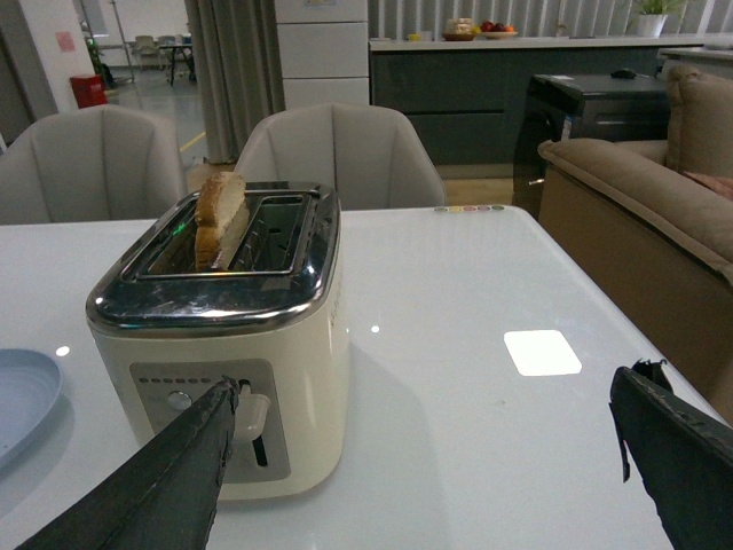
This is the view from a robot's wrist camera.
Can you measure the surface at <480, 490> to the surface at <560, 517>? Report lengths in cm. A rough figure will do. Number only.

6

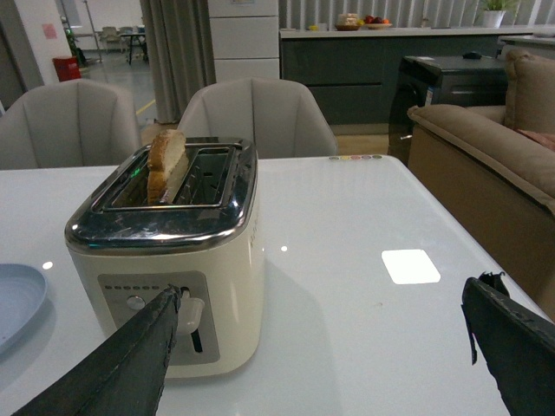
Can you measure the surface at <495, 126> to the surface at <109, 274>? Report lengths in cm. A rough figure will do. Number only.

149

